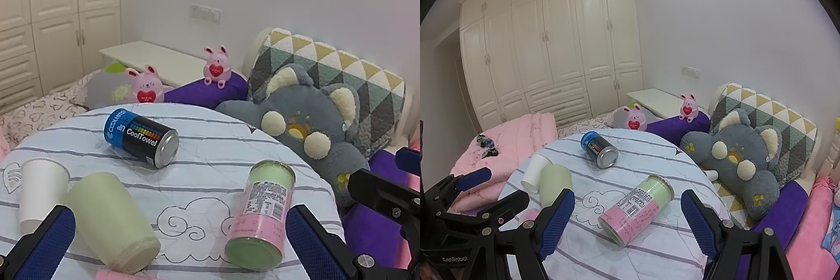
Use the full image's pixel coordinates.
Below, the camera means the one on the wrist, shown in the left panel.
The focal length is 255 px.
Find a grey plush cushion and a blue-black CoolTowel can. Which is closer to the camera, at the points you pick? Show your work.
Grey plush cushion: at (304, 126), depth: about 80.2 cm
Blue-black CoolTowel can: at (142, 137), depth: about 37.7 cm
Depths: 37.7 < 80.2
Closer to the camera: blue-black CoolTowel can
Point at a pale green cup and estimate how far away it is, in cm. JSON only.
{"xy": [112, 221], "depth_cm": 24.0}
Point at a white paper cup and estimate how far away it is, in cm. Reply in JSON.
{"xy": [39, 194], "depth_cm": 26.6}
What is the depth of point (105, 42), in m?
2.074
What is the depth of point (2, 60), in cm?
148.3
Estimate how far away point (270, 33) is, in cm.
104.8
